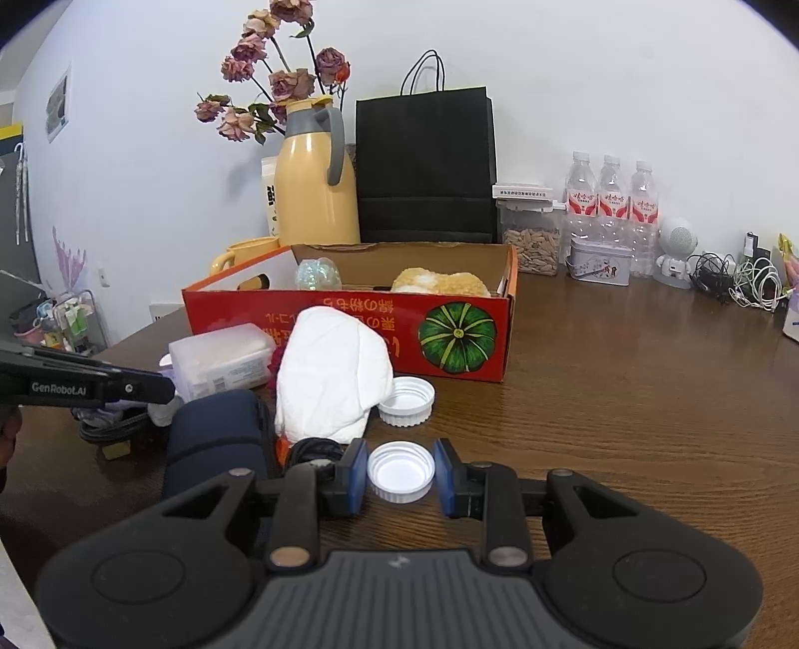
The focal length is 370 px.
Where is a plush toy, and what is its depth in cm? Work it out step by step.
Location: (414, 280)
Opposite edges: (395, 279), (484, 284)
Apparent size = sqrt((484 - 395)^2 + (284 - 279)^2) = 89 px
Real size: about 9.0 cm
Distance from the camera = focal length * real size / apparent size = 370 * 9.0 / 89 = 37.4 cm
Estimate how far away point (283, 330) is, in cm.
32.2
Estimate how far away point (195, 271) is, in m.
1.030
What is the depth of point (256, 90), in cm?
70.8
